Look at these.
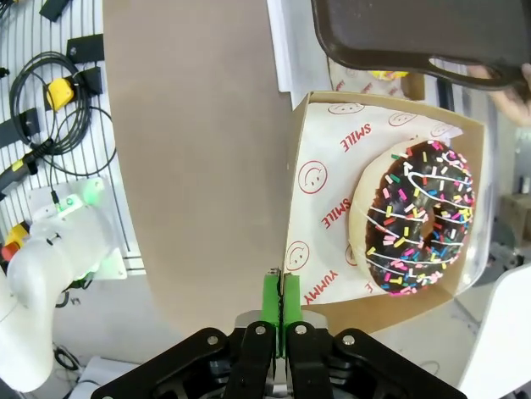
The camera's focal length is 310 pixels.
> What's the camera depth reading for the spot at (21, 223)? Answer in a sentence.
The camera's distance to the spot at (21, 223) comes out to 0.60 m.
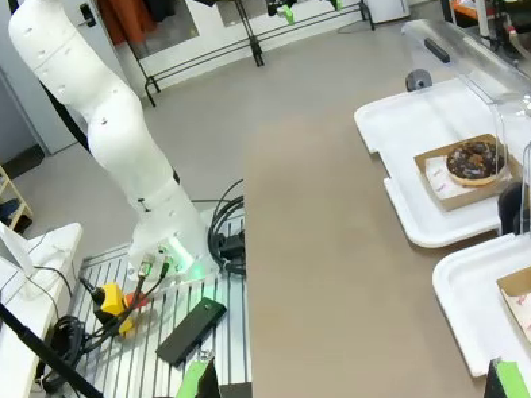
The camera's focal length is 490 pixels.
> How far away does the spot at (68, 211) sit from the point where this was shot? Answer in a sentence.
As far as I can tell, the spot at (68, 211) is 3.18 m from the camera.
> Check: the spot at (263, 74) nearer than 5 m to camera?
yes
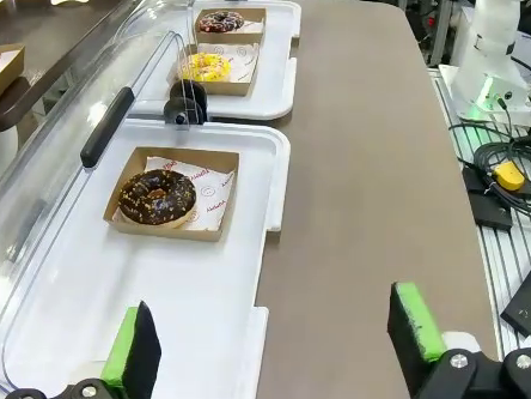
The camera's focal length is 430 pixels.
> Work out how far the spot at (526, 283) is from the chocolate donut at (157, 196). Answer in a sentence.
In the real scene, the spot at (526, 283) and the chocolate donut at (157, 196) are separated by 0.58 m, point to point.
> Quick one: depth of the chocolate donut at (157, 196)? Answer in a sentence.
The range from the camera to the chocolate donut at (157, 196) is 0.50 m.
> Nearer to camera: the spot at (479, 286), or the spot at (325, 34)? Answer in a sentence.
Of the spot at (479, 286) and the spot at (325, 34), the one in front from the camera's view is the spot at (479, 286).
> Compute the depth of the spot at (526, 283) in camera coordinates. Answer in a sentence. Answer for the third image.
The distance between the lens and the spot at (526, 283) is 0.60 m.
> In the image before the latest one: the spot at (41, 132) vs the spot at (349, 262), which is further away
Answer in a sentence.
Measured from the camera, the farther of the spot at (41, 132) and the spot at (349, 262) is the spot at (41, 132).
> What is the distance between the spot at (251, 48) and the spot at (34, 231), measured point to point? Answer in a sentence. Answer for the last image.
The distance of the spot at (251, 48) from the spot at (34, 231) is about 0.61 m.
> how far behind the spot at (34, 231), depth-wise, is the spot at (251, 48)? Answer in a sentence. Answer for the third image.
The depth of the spot at (251, 48) minus the depth of the spot at (34, 231) comes out to 0.50 m.
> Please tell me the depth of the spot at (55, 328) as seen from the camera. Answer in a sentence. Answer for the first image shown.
The range from the camera to the spot at (55, 328) is 1.55 m.
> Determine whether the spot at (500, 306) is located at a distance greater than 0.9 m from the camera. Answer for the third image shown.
no
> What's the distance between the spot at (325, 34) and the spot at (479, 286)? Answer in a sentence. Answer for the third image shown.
A string stretched from the spot at (325, 34) to the spot at (479, 286) would measure 0.62 m.
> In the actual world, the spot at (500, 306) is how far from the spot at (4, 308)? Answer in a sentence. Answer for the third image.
Taking depth into account, the spot at (500, 306) and the spot at (4, 308) are 0.65 m apart.
